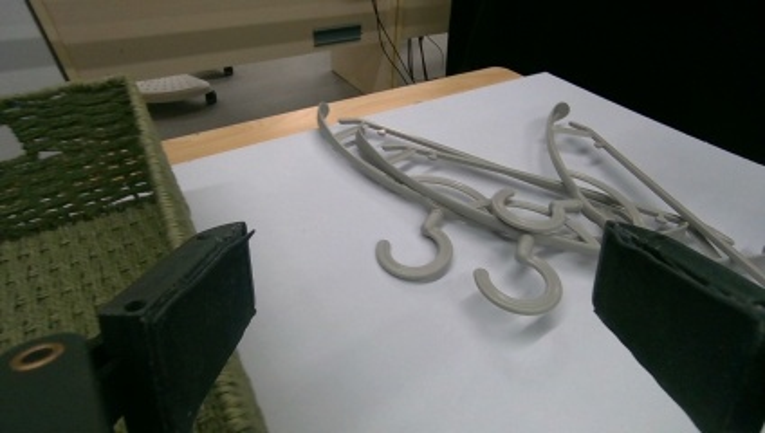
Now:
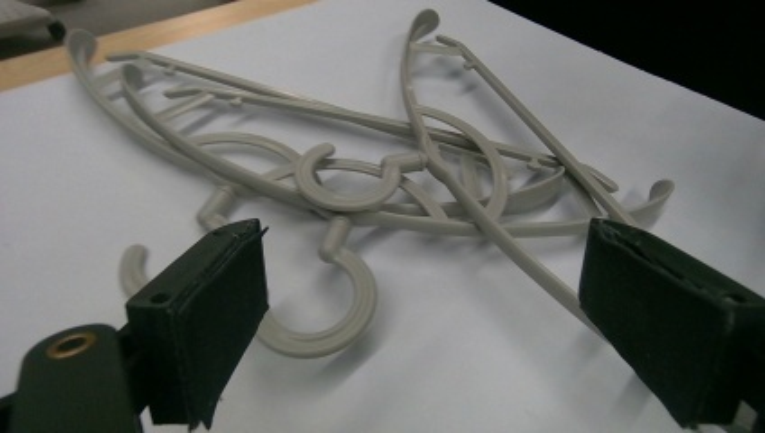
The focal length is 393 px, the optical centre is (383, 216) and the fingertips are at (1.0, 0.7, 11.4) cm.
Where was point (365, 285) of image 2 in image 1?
[553, 280]
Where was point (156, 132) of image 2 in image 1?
[381, 171]
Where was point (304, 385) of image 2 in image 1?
[510, 337]
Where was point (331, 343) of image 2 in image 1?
[535, 308]
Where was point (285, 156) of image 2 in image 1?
[473, 195]
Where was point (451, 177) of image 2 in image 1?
[602, 219]
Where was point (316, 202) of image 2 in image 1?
[512, 224]
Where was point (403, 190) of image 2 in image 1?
[564, 225]
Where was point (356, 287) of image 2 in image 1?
[546, 280]
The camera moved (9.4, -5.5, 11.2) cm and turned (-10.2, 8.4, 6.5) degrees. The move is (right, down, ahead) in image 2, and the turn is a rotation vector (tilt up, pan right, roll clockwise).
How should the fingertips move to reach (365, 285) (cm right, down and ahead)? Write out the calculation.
Same point in image 1: (553, 280)
Lens distortion: small
Corrected for the turn = (553, 280) rotated by (10.2, -8.4, -6.5) degrees = (489, 193)
Disparity in x = 489 − 365 = 124 px
Pixels from centre = 489 − 383 = 106 px
Depth = (focal length × move right − pixels from centre × move ahead) ÷ disparity = (393 × 9.4 − 106 × 11.2) ÷ 124 = (3694.2 − 1187.2) ÷ 124 = 2507 ÷ 124 = 20.2 cm
Right of the camera = (x − centre x) × depth ÷ focal length = (365 − 383) × 20.2 ÷ 393 = -0.9 cm
Down from the camera = (y − centre y) × depth ÷ focal length = (285 − 216) × 20.2 ÷ 393 = 3.5 cm
From the fingertips = (right, down, depth) − fingertips = (-0.9, 3.5, 20.2) − (1.0, 0.7, 11.4) = (-1.9, 2.8, 8.8) cm
Between the fingers? no
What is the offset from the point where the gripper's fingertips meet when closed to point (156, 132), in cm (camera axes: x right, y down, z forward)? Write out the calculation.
Same point in image 1: (381, 171)
Lens distortion: small
Corrected for the turn = (381, 171) rotated by (10.2, -8.4, -6.5) degrees = (312, 101)
Disparity in x = 312 − 156 = 156 px
Pixels from centre = 312 − 383 = -71 px
Depth = (focal length × move right − pixels from centre × move ahead) ÷ disparity = (393 × 9.4 − (-71) × 11.2) ÷ 156 = (3694.2 − (-795.2)) ÷ 156 = 4489.4 ÷ 156 = 28.8 cm
Right of the camera = (x − centre x) × depth ÷ focal length = (156 − 383) × 28.8 ÷ 393 = -16.6 cm
Down from the camera = (y − centre y) × depth ÷ focal length = (132 − 216) × 28.8 ÷ 393 = -6.2 cm
From the fingertips = (right, down, depth) − fingertips = (-16.6, -6.2, 28.8) − (1.0, 0.7, 11.4) = (-17.6, -6.9, 17.4) cm
Between the fingers? no
